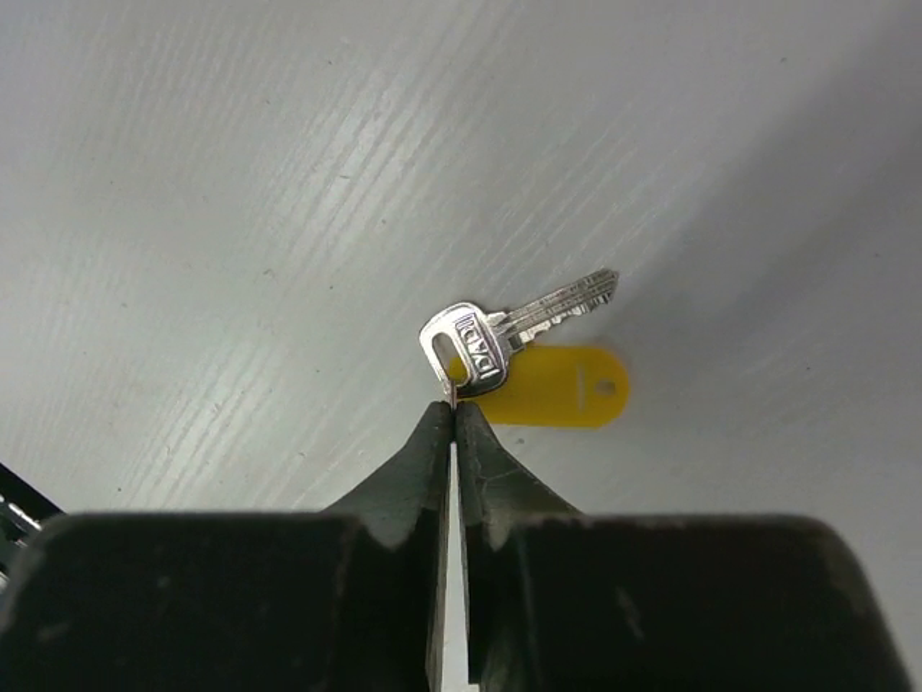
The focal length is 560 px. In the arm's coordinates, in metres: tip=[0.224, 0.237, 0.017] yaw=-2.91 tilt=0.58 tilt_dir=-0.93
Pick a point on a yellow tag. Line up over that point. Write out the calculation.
Yellow tag: pixel (558, 385)
Going straight down, the gripper lands at: (462, 397)
Offset right in the image ≈ 0.026 m
Offset up in the image ≈ 0.007 m
Image right, in the arm's axes = (cos(yaw), sin(yaw)) = (cos(-2.91), sin(-2.91)) = (-0.973, -0.230)
Image up, in the arm's axes = (-sin(yaw), cos(yaw)) = (0.230, -0.973)
Move = offset right × image right + offset up × image up = 0.026 × (-0.973, -0.230) + 0.007 × (0.230, -0.973) = (-0.024, -0.013) m
New position = tip + move = (0.224, 0.237) + (-0.024, -0.013) = (0.200, 0.224) m
Length of the move = √((-0.024)² + (-0.013)²) = 0.027 m
Lined up before the move (within 0.02 m)? 0.027 ≥ 0.02, so no
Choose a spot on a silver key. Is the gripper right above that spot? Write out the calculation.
Silver key: pixel (484, 339)
Going straight down, the gripper lands at: (462, 397)
Offset right in the image ≈ 0.006 m
Offset up in the image ≈ 0.018 m
Image right, in the arm's axes = (cos(yaw), sin(yaw)) = (cos(-2.91), sin(-2.91)) = (-0.973, -0.230)
Image up, in the arm's axes = (-sin(yaw), cos(yaw)) = (0.230, -0.973)
Move = offset right × image right + offset up × image up = 0.006 × (-0.973, -0.230) + 0.018 × (0.230, -0.973) = (-0.002, -0.019) m
New position = tip + move = (0.224, 0.237) + (-0.002, -0.019) = (0.222, 0.218) m
Length of the move = √((-0.002)² + (-0.019)²) = 0.019 m
Lined up (within 0.02 m)? 0.019 < 0.02, so yes
